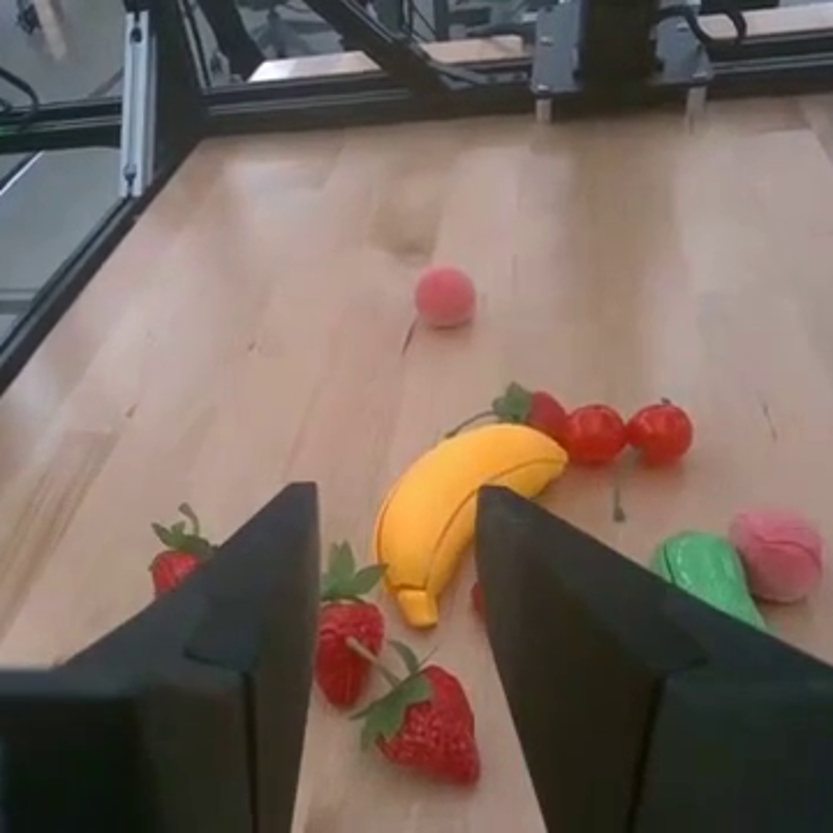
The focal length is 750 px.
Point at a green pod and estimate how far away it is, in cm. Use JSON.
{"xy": [699, 563], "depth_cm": 25.2}
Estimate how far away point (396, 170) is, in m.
0.57
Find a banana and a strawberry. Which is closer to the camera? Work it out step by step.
Banana: pixel (507, 454), depth: about 30.1 cm
Strawberry: pixel (350, 621), depth: about 25.8 cm
Comparison: 25.8 < 30.1
Closer to the camera: strawberry
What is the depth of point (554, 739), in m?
0.08
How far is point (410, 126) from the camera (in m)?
0.63
